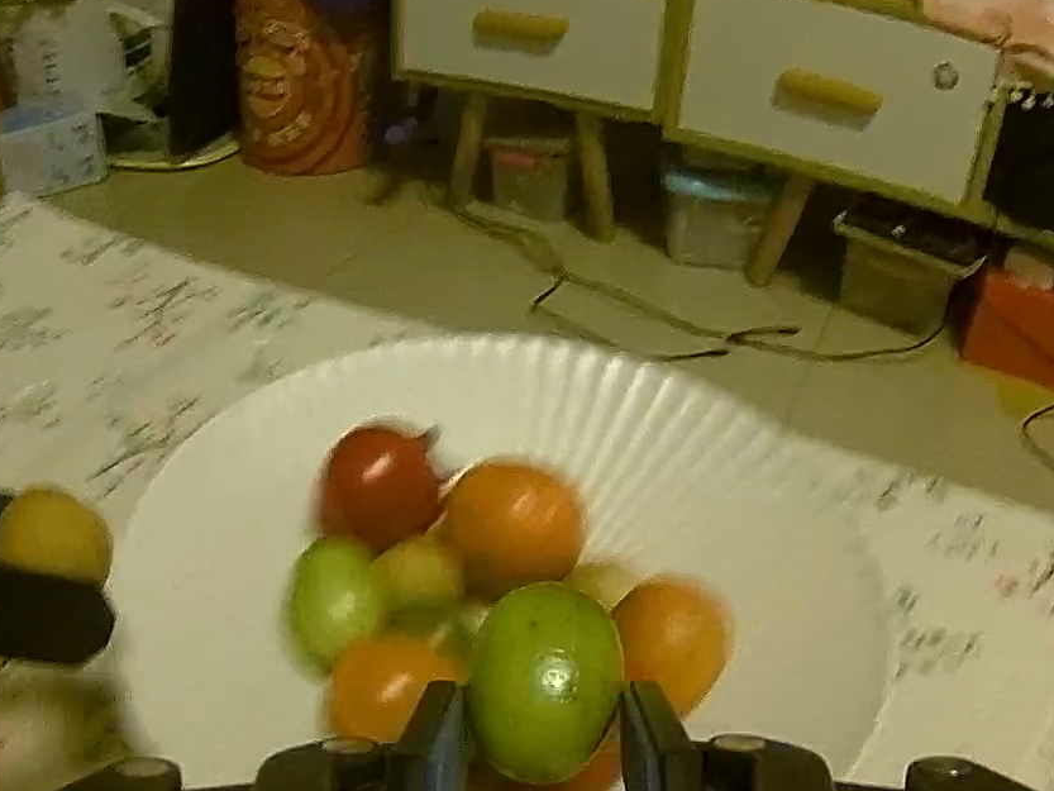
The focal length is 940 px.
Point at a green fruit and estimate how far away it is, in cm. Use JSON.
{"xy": [547, 699], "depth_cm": 14.0}
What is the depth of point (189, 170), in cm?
141.1
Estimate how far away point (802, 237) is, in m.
1.176
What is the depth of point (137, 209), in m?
1.304
